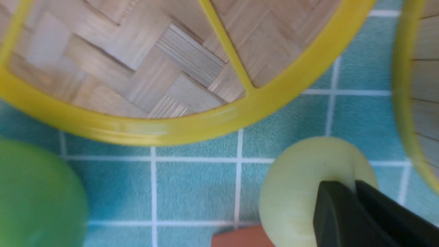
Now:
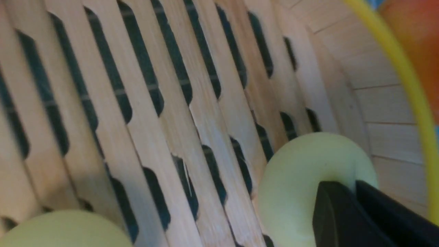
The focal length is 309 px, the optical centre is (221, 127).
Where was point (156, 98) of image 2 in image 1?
out of view
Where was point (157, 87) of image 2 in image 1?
out of view
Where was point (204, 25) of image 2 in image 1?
out of view
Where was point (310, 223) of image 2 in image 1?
moved
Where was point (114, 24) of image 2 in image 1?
out of view
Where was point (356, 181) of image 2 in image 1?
on the gripper
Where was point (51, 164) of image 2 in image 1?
out of view
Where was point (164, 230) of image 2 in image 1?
out of view
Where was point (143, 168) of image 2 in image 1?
out of view
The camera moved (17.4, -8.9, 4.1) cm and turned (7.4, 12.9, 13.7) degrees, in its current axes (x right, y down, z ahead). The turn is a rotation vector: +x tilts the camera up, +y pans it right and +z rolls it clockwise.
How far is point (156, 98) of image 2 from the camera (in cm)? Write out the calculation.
Match in image 1: out of view, so can't triangulate
Depth by eye ≈ 14.4 cm
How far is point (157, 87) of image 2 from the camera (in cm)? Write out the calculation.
Match in image 1: out of view, so can't triangulate
Depth by eye ≈ 14.4 cm
